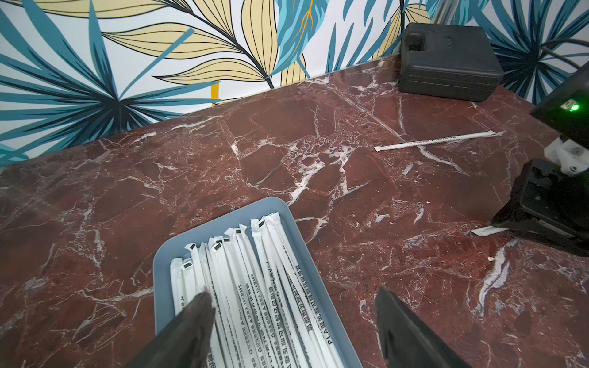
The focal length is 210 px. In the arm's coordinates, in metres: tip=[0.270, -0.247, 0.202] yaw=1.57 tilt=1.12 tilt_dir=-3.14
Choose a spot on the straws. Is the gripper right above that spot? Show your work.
Straws: at (255, 286)
Where the gripper would land: (296, 330)
Gap right in the image: about -0.053 m
Gap up in the image: about 0.045 m
Image right, in the arm's axes = (cos(yaw), sin(yaw)) = (cos(1.57), sin(1.57)) = (0.001, 1.000)
Image up, in the arm's axes = (-sin(yaw), cos(yaw)) = (-1.000, 0.001)
Move = gap right * image right + gap up * image up = -0.053 * (0.001, 1.000) + 0.045 * (-1.000, 0.001) = (-0.045, -0.053) m
Target = tip + move = (0.270, -0.247) + (-0.045, -0.053) = (0.225, -0.300) m
Length of the move = sqrt((-0.045)^2 + (-0.053)^2) = 0.070 m
Lined up (within 0.02 m)? 0.070 >= 0.02, so no
